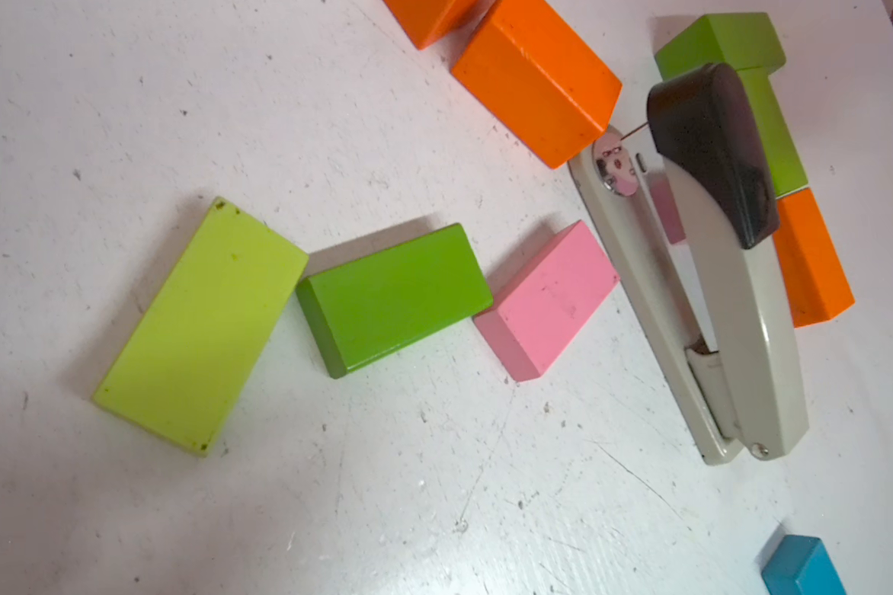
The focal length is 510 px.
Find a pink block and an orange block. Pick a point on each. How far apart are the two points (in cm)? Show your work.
Pink block: pixel (556, 292), depth: about 18.7 cm
Orange block: pixel (531, 70), depth: about 18.9 cm
Offset across the image: about 7.8 cm
Depth offset = 18.9 - 18.7 = 0.2 cm
Total distance = sqrt(offset across the image^2 + depth offset^2) = sqrt(7.8^2 + 0.2^2) = 7.8 cm
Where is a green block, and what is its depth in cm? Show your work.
Location: (175, 378)
Opposite edges: (147, 428), (270, 230)
Apparent span = sqrt((270 - 147)^2 + (428 - 230)^2) = 233 px
True span: about 5.8 cm
Distance = focal length * true span / apparent span = 510 * 5.8 / 233 = 12.7 cm
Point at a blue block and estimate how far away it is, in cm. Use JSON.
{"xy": [800, 574], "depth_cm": 21.9}
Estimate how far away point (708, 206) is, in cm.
19.0
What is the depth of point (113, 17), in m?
0.151
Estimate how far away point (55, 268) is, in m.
0.132
